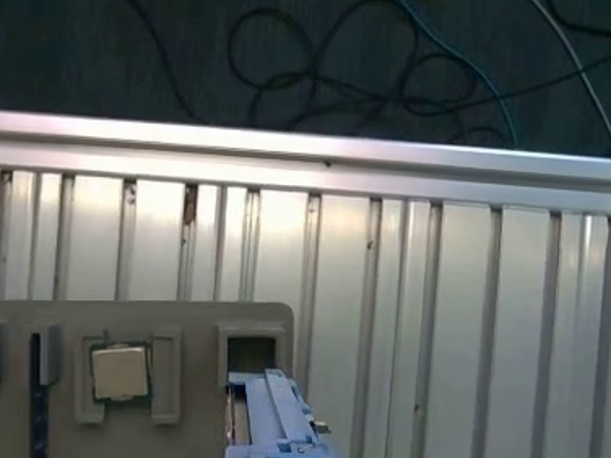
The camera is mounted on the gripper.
### Out of the surface at [502, 190] and the surface at [298, 86], which one is the farther away?
the surface at [298, 86]

### Between the surface at [441, 246] and the surface at [437, 129], which is at greater depth?
the surface at [437, 129]

### Is the surface at [467, 285] less than 0.3 m out from the lens? Yes or no?
no

### The surface at [554, 39] nearer to the lens than the surface at [168, 345]? Yes or no?
no

